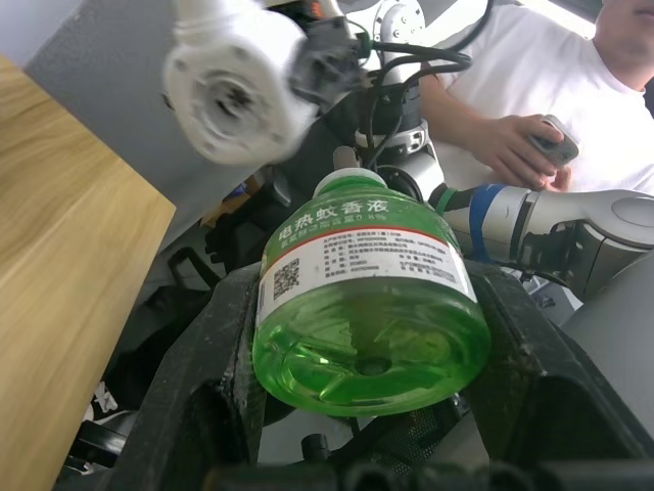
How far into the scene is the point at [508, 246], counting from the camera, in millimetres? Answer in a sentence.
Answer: From where the picture was taken, the point at [508, 246] is about 330 mm away.
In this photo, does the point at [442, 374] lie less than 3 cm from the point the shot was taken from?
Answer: no
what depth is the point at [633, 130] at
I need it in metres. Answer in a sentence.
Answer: The point at [633, 130] has a depth from the camera of 0.769 m.
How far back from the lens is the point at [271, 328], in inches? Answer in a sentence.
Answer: In camera coordinates, the point at [271, 328] has a depth of 2.5 in.
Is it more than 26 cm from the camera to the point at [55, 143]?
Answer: yes
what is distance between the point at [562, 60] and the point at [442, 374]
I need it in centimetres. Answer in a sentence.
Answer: The estimated distance from the point at [442, 374] to the point at [562, 60] is 94.4 cm.
